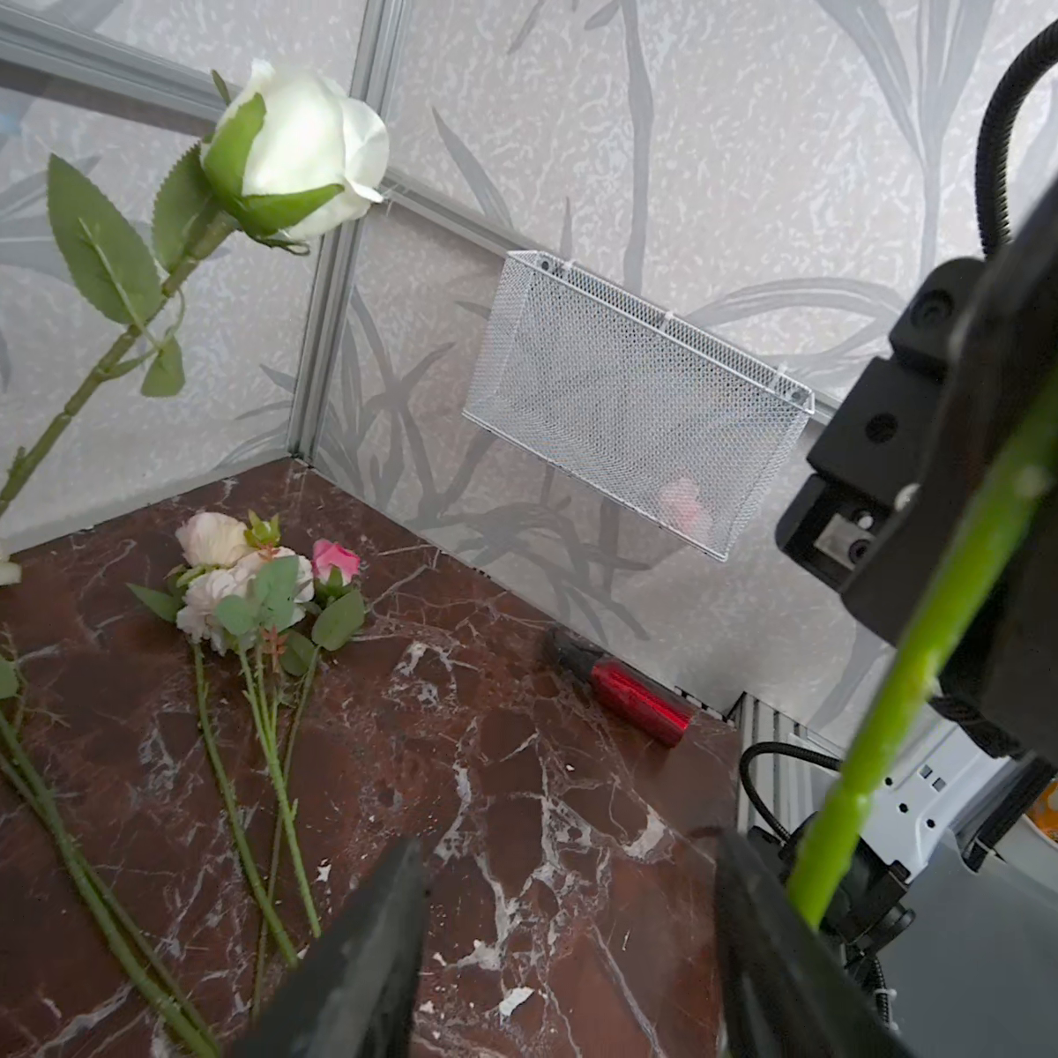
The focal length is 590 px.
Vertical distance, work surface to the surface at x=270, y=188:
40.5 centimetres
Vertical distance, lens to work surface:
44.7 centimetres
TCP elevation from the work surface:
36.3 centimetres
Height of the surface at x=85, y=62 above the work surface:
37.9 centimetres
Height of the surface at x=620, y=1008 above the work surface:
0.0 centimetres
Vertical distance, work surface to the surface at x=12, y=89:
34.6 centimetres
